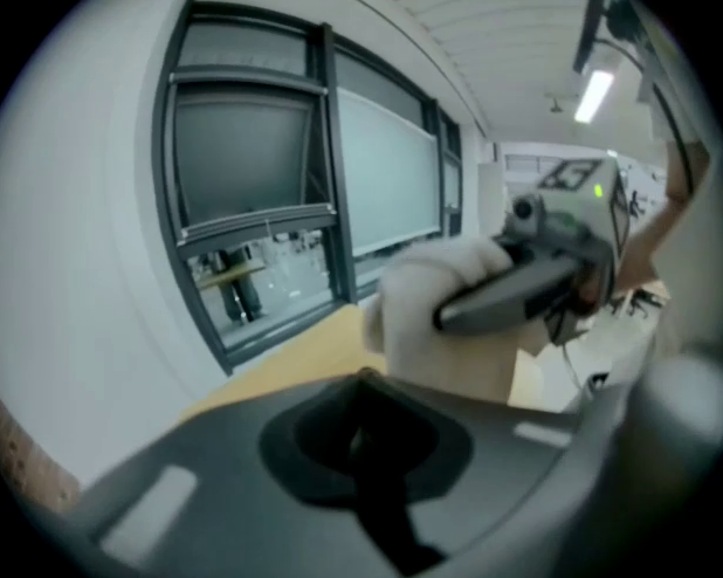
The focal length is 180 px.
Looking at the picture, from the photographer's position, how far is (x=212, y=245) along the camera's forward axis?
60.1 cm

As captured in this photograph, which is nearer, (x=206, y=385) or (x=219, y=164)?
(x=206, y=385)

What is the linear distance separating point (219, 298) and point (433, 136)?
3.152 meters

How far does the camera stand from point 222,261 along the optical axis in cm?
137.2

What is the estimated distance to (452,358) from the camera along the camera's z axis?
0.108m

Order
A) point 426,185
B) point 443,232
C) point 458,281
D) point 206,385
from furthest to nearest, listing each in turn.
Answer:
point 443,232
point 426,185
point 206,385
point 458,281

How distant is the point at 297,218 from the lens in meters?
0.850

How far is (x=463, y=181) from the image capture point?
2145 mm

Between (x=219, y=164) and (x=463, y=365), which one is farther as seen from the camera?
(x=219, y=164)

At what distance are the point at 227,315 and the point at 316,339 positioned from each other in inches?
71.80

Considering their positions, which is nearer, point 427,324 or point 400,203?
point 427,324

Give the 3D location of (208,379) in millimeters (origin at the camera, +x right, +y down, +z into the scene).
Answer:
(-626, 377, 537)

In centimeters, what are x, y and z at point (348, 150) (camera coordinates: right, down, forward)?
(-8.7, -92.8, 99.0)

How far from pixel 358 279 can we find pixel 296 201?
83.3cm

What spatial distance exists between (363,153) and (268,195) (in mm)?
722

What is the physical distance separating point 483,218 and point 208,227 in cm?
296.1

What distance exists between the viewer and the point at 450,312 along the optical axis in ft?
0.329

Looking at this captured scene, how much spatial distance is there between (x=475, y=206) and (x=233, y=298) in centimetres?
335.0

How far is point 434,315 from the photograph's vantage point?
0.346ft

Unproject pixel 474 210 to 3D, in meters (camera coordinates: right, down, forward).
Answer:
(1.655, -1.152, 2.192)

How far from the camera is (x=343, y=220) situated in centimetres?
101.9

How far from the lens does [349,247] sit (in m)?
1.102

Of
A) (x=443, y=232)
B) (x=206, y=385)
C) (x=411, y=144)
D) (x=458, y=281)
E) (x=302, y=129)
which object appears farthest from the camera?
(x=443, y=232)
